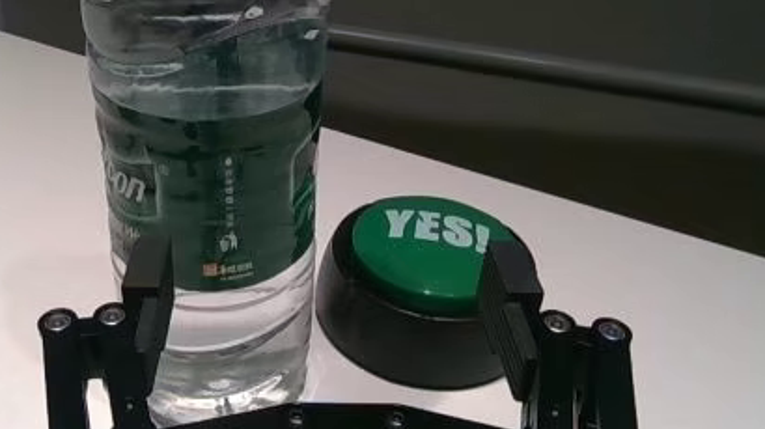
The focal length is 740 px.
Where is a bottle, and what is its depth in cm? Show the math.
Pixel: (209, 68)
Edge pixels: (88, 69), (323, 69)
Size in pixels = 323 - 88 = 235 px
True size ≈ 5.6 cm
Distance from the camera = focal length × true size / size in pixels = 740 × 5.6 / 235 = 17.6 cm
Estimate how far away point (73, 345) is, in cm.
13.7
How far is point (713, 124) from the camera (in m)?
0.685
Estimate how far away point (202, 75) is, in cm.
16.2
